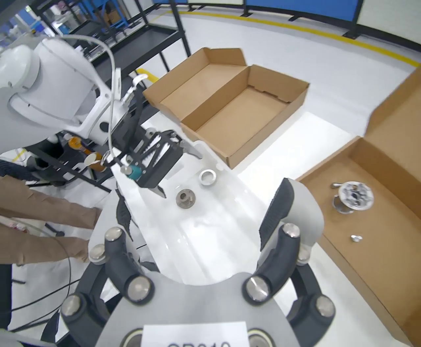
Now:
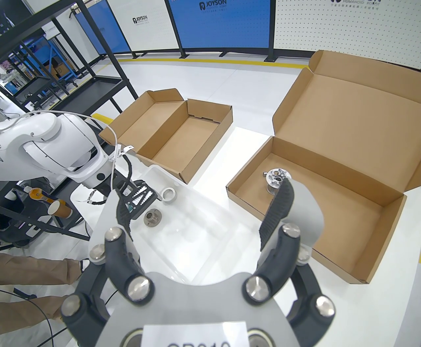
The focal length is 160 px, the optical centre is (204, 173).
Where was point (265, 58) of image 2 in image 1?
[345, 33]
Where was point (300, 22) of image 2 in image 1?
out of view
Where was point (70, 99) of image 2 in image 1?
[118, 47]
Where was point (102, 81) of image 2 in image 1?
[155, 31]
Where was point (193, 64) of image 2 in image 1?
[256, 25]
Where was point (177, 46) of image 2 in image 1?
[241, 3]
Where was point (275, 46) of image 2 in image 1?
[359, 21]
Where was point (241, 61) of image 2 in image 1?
[314, 31]
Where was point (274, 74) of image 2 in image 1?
[352, 55]
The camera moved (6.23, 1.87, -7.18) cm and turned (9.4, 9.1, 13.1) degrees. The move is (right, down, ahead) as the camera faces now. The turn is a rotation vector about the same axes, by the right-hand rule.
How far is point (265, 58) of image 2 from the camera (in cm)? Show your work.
Same point in image 1: (345, 33)
Lens distortion: too large to triangulate
Estimated depth ≈ 168.7 cm
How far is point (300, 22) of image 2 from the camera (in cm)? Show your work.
Same point in image 1: out of view, so can't triangulate
Estimated depth ≈ 127.4 cm
